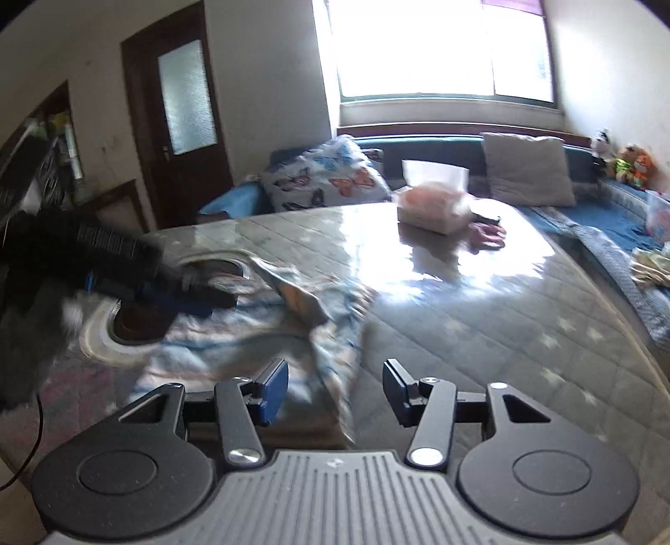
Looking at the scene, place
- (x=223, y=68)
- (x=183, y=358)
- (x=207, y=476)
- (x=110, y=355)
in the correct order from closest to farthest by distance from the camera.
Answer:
(x=207, y=476) → (x=183, y=358) → (x=110, y=355) → (x=223, y=68)

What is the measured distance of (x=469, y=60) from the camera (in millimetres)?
1935

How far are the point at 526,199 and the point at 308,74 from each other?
1.576m

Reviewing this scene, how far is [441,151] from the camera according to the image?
1.679 meters

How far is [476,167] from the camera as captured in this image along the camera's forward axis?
5.483ft

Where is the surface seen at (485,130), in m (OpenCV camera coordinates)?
(1.104, -1.182, 1.878)

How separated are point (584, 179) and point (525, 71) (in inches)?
49.96

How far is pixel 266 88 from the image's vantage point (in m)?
1.731

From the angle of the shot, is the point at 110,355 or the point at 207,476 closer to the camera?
the point at 207,476

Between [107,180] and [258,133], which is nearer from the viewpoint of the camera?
[258,133]

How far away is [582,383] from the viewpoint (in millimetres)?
190

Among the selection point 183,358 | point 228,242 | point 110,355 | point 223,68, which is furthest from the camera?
point 223,68

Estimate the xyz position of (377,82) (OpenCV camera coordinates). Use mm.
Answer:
(357, -1771, 2194)

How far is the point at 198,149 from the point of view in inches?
84.21

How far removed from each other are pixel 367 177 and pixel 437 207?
1212 millimetres

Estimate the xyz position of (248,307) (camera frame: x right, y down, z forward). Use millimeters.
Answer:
(-92, 17, 319)

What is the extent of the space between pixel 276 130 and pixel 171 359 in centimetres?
200.4

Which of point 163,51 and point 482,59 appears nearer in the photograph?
point 163,51

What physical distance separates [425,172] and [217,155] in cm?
211.4

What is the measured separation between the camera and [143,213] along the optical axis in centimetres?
228.7

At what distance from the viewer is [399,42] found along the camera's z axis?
6.449 feet

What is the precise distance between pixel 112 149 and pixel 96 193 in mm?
454

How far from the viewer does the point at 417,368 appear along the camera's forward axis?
24.7cm
